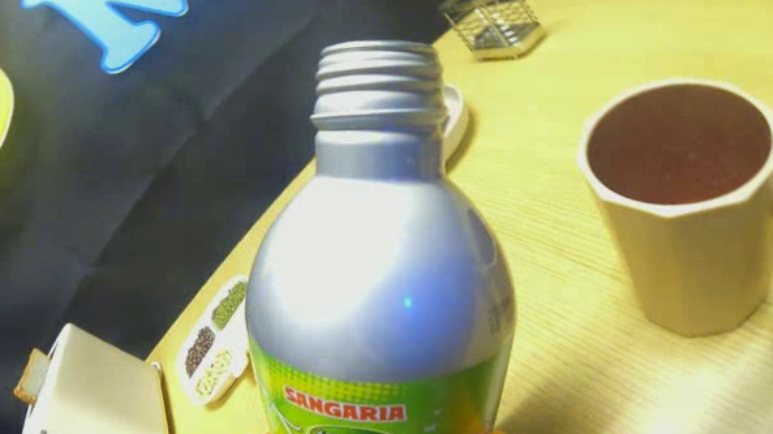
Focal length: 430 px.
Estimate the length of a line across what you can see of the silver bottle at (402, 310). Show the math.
Real size ≈ 5.6 cm
Opposite edges: (245, 310), (514, 310)
Size in the image = 514 − 245 = 269 px
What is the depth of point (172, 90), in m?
0.523
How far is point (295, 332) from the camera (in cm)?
7.8
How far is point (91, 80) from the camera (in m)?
0.453
